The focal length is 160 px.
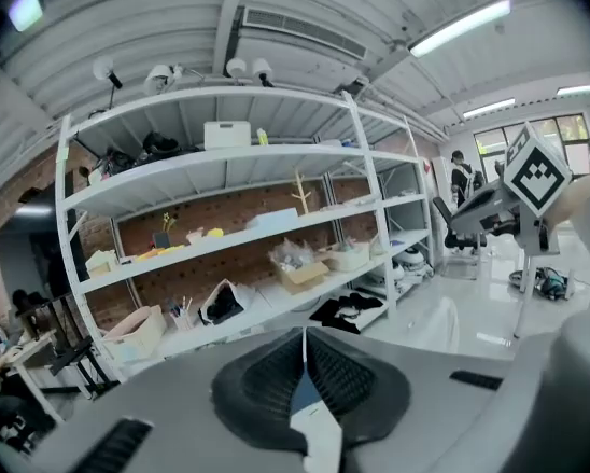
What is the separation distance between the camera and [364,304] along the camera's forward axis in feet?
4.080

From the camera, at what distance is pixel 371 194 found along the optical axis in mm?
1092

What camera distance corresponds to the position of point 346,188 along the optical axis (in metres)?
1.858

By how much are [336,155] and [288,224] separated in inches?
27.10

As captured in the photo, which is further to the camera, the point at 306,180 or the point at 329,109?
the point at 306,180

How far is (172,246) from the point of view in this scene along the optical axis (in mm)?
1126

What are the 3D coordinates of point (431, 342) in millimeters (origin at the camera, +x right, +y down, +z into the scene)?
(941, 719, 773)

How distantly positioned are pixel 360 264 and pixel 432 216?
1.476 metres

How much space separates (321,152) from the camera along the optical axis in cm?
94.9

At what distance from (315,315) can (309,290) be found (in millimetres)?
541

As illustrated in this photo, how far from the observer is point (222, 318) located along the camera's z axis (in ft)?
2.435

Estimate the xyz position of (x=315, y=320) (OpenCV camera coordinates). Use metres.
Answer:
(0.170, 0.695, 1.230)

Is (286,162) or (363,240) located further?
(363,240)

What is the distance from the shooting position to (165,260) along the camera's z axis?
0.596m

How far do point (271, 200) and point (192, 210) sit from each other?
68.6cm

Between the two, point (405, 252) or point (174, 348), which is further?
point (405, 252)

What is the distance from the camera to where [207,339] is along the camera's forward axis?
651mm

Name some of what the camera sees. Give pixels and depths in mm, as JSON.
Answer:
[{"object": "shelves", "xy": [250, 236], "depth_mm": 763}]
